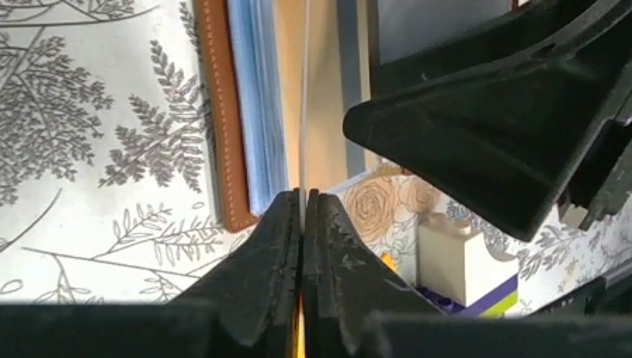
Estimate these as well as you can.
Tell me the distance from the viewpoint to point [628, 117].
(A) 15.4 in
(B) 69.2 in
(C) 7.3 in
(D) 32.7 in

(C)

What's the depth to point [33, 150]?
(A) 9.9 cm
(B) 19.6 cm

(B)

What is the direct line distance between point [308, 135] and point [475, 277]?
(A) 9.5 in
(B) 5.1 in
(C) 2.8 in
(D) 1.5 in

(B)

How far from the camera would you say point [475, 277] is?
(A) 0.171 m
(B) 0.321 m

(B)

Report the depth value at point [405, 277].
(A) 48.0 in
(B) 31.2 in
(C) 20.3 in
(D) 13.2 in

(D)

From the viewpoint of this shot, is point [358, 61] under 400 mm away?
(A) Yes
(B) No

(A)

